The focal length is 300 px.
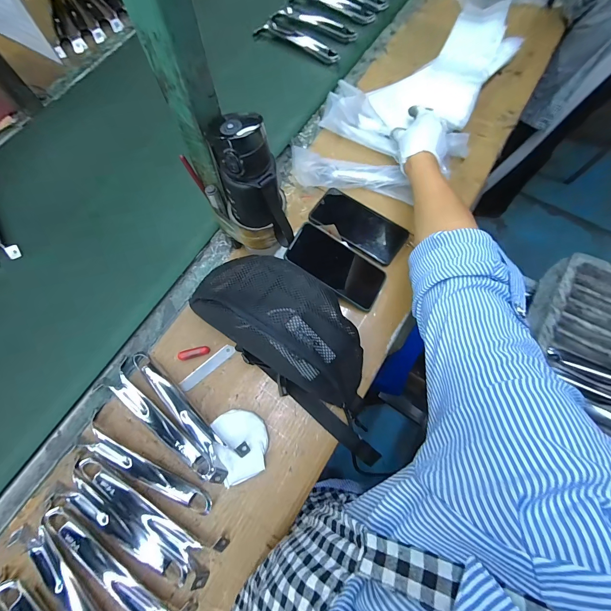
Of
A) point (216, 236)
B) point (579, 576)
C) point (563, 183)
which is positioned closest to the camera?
point (579, 576)

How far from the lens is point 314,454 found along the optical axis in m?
0.434

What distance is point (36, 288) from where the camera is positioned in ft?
1.843

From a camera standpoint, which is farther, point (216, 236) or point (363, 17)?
point (363, 17)

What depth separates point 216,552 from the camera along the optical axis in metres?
0.389

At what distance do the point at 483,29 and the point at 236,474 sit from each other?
0.973m

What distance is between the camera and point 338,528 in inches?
9.54

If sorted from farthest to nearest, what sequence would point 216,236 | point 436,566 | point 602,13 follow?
point 602,13 > point 216,236 > point 436,566

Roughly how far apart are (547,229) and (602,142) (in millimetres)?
468

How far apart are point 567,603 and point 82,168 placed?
92.1 cm

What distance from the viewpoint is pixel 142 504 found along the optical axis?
0.395 m

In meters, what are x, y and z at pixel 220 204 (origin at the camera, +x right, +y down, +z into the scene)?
(-0.122, -0.142, 0.418)

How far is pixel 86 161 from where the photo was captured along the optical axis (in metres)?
0.659

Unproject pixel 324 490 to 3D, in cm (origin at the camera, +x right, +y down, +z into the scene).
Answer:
(2.6, 29.3, 48.4)

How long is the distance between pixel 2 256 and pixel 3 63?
0.358 m

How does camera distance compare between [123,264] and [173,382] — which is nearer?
[173,382]

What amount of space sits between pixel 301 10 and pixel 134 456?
982 mm

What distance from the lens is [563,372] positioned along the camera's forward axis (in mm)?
552

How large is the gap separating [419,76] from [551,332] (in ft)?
1.767

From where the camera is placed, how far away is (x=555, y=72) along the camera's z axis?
0.733m

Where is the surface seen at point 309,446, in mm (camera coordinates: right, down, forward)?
(3, 202, 436)

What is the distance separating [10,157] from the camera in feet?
1.867

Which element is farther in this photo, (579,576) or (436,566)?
(436,566)
